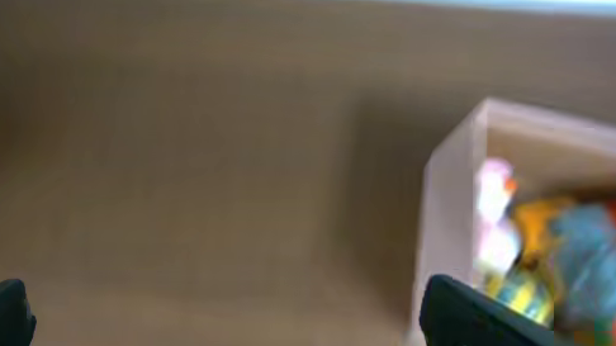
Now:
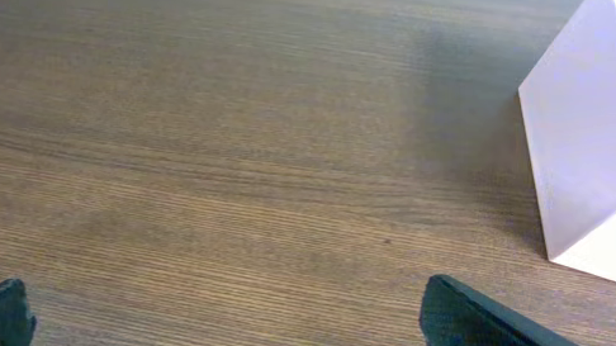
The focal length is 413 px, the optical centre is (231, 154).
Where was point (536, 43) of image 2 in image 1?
[458, 98]
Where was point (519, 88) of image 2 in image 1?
[429, 158]
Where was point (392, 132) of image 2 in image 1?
[314, 221]
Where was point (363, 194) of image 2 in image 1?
[283, 287]
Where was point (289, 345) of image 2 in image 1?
out of view
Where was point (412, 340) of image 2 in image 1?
out of view
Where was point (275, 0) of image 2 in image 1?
[227, 64]
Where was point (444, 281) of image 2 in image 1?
on the gripper
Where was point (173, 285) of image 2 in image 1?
out of view
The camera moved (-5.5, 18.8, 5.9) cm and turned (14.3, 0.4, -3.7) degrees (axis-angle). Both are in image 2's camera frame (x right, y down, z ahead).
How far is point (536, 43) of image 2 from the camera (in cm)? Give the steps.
In image 1: (458, 98)
Lens distortion: small
Corrected for the turn = (458, 98) rotated by (-14.3, -0.4, 3.7) degrees = (454, 216)
Shift in y = 216 - 43 = 173 px
Pixels from centre = 216 - 154 = 62 px
Depth = (focal length · move down - pixels from centre · move ahead) / shift = (413 · 18.8 - 62 · 5.9) / 173 = (7764.4 - 365.8) / 173 = 7398.6 / 173 = 42.8 cm
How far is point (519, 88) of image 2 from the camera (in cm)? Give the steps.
In image 1: (429, 158)
Lens distortion: small
Corrected for the turn = (429, 158) rotated by (-14.3, -0.4, 3.7) degrees = (429, 277)
Shift in y = 277 - 88 = 189 px
Pixels from centre = 277 - 154 = 123 px
Depth = (focal length · move down - pixels from centre · move ahead) / shift = (413 · 18.8 - 123 · 5.9) / 189 = (7764.4 - 725.7) / 189 = 7038.7 / 189 = 37.2 cm
